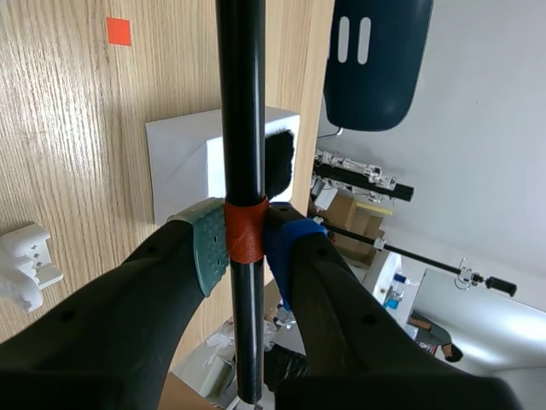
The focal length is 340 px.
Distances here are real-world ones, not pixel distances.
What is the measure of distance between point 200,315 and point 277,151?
0.279 m

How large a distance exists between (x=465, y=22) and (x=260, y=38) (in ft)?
4.673

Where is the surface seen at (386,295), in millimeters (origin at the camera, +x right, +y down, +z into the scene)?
(767, 650, 2351)

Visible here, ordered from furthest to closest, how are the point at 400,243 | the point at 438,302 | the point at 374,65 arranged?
the point at 438,302, the point at 400,243, the point at 374,65

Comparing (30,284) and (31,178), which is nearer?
(30,284)

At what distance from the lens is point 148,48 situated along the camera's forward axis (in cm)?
28.9

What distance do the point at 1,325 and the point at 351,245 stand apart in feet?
7.731

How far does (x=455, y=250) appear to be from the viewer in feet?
7.623

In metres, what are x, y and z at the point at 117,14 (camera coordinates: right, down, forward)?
(-0.126, -0.148, 0.259)

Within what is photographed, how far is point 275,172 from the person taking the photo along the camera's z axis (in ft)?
1.185

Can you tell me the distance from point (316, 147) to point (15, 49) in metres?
1.981

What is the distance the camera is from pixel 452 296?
2664mm

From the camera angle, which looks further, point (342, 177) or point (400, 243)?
point (400, 243)

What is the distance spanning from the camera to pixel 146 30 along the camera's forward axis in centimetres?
28.3

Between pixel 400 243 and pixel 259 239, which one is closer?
pixel 259 239

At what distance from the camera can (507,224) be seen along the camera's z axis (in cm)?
186.2

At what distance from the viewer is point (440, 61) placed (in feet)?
4.339

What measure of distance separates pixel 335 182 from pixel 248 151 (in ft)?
6.608

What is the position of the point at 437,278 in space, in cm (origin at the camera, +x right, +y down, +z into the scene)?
(123.3, 58.8, 257.4)

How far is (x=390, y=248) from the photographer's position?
46.27 inches

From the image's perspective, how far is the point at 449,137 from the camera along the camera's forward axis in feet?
5.172

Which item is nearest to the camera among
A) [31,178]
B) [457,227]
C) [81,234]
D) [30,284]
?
[30,284]

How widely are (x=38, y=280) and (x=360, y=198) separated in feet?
7.195
